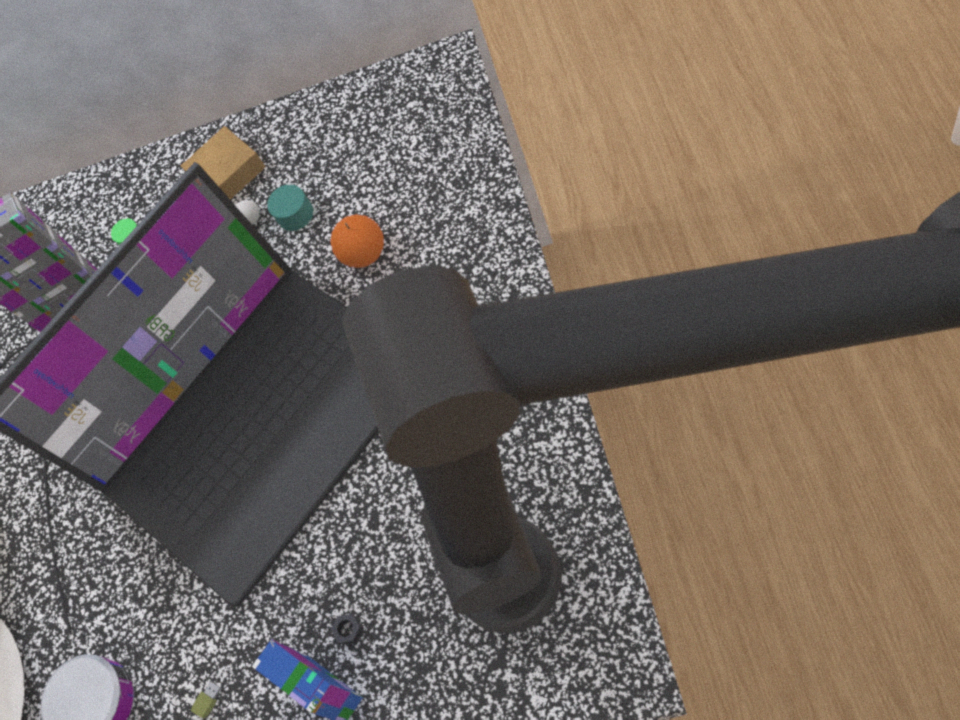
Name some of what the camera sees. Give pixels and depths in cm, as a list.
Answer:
- nut [340,625]: 101.9 cm

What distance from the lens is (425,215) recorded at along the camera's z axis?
1.21 metres

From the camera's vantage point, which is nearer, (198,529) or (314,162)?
(198,529)

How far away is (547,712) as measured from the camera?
0.95 m

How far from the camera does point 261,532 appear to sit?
107.5 centimetres

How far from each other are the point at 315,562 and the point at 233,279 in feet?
1.05

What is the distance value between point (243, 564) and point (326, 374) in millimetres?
217

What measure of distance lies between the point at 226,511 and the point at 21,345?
38.0cm

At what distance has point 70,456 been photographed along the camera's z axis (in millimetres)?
1083

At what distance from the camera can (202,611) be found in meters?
1.07

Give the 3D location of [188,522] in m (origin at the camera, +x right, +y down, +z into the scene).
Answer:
(-0.305, 0.170, 1.099)

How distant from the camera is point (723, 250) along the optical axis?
1809 millimetres

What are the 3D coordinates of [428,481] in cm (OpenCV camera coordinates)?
(-3.4, 8.1, 70.0)

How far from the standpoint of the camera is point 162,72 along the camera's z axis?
1.34 m

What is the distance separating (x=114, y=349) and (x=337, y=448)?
0.25 meters

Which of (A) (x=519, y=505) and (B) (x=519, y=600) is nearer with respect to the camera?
(B) (x=519, y=600)

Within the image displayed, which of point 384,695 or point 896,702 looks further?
point 896,702

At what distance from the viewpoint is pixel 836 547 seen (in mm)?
1560
